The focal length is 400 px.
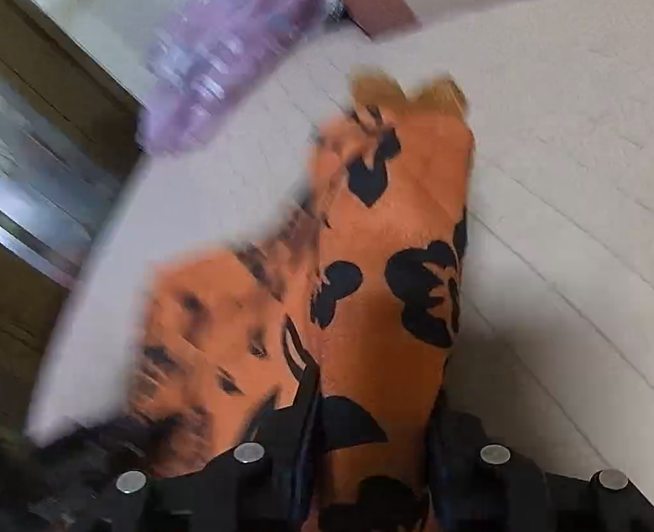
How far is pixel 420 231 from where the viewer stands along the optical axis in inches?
4.32

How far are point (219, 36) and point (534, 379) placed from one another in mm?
598

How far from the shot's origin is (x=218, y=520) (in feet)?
0.193

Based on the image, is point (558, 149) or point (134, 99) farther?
point (134, 99)

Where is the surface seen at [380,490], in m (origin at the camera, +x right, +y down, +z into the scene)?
(0.012, 0.054, 0.085)

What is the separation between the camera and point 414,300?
4.00 inches

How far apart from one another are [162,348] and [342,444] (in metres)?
0.190

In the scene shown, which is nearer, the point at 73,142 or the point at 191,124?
the point at 191,124

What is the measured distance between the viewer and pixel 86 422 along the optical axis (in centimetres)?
35.0

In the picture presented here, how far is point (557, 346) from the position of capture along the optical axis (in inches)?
5.50

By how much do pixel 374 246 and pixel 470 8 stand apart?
1.389 feet

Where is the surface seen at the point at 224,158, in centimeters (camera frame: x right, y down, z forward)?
(-13.1, -13.5, 48.1)

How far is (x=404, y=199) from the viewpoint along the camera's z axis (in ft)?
0.373

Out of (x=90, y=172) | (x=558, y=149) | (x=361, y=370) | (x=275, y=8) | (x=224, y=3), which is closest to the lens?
(x=361, y=370)

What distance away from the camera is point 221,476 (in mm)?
71

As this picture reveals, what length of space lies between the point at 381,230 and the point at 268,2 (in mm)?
539

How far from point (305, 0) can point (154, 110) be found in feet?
1.041

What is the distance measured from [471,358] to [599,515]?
111 millimetres

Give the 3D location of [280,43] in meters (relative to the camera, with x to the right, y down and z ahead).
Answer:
(-0.075, -0.328, 0.524)

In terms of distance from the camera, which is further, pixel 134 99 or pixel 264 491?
pixel 134 99

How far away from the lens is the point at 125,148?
42.54 inches

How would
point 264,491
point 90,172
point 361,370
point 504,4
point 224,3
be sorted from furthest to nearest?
point 90,172 > point 224,3 > point 504,4 > point 361,370 > point 264,491

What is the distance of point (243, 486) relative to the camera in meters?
0.070
